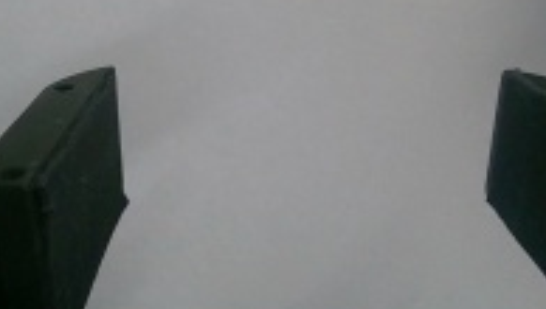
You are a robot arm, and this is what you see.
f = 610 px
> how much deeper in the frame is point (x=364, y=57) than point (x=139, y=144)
About 5.9 cm.
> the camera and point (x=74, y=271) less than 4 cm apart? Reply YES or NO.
NO
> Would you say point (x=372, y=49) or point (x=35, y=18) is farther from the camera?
Point (x=372, y=49) is more distant.
